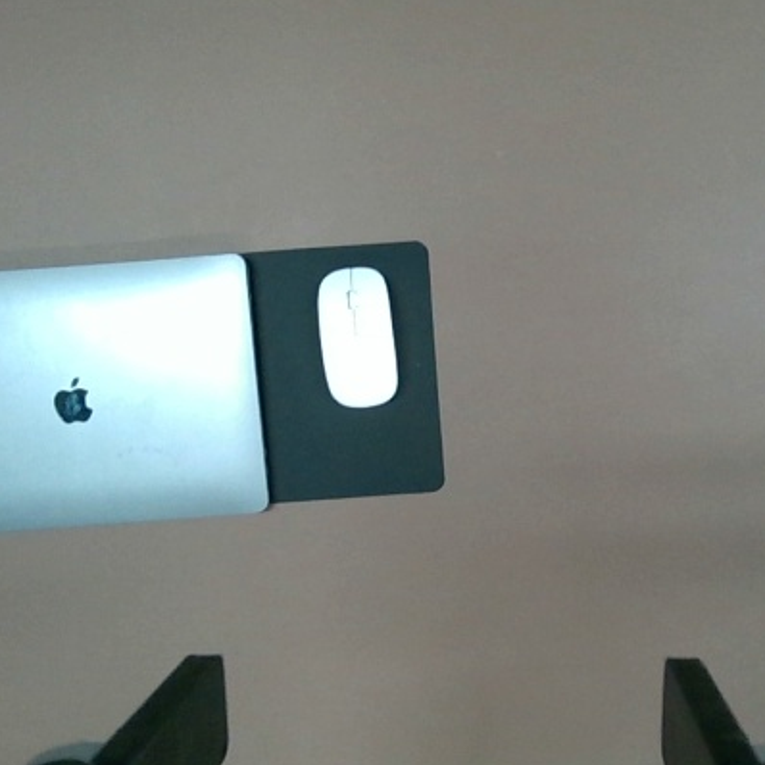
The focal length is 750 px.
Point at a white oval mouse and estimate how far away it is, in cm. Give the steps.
Pixel: (360, 337)
Edges: (348, 268), (366, 407)
Size in pixels = sqrt((366 - 348)**2 + (407 - 268)**2) = 140 px
Real size ~ 11.4 cm
Distance from the camera = focal length * real size / size in pixels = 750 * 11.4 / 140 = 61.1 cm
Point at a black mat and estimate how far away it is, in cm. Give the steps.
Pixel: (352, 454)
Edges: (336, 246), (354, 496)
Size in pixels = sqrt((354 - 336)**2 + (496 - 246)**2) = 251 px
Real size ~ 20.6 cm
Distance from the camera = focal length * real size / size in pixels = 750 * 20.6 / 251 = 61.6 cm
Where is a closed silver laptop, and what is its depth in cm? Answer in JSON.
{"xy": [64, 398], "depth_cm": 59.9}
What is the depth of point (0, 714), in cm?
62.6
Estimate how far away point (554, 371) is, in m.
0.62
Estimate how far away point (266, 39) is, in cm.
59.5
